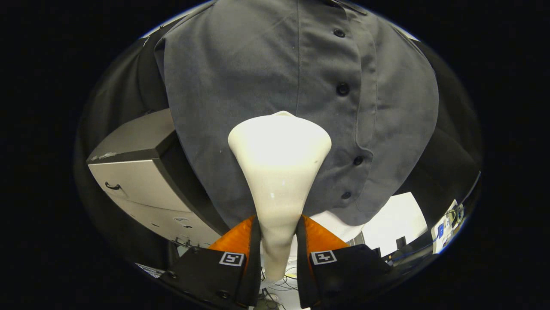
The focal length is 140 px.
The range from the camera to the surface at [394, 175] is 20.1 centimetres.
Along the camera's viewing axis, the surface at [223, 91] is 11.3 centimetres out.
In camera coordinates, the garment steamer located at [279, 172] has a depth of 12.4 centimetres.
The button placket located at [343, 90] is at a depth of 12.2 centimetres.
